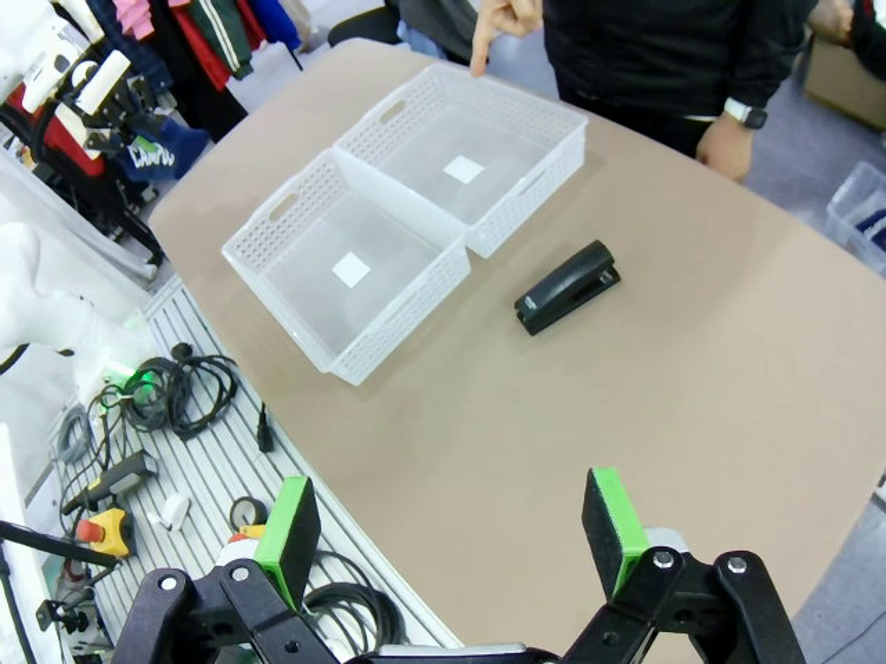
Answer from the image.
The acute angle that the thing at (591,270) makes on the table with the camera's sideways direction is 28 deg.
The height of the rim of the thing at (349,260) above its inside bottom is 7.2 cm.
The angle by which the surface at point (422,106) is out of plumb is 11 deg.
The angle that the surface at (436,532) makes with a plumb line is 90 deg.
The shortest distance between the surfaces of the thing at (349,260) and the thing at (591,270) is 7.9 cm.
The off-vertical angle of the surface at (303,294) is 89 deg.
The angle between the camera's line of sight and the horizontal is 58 deg.
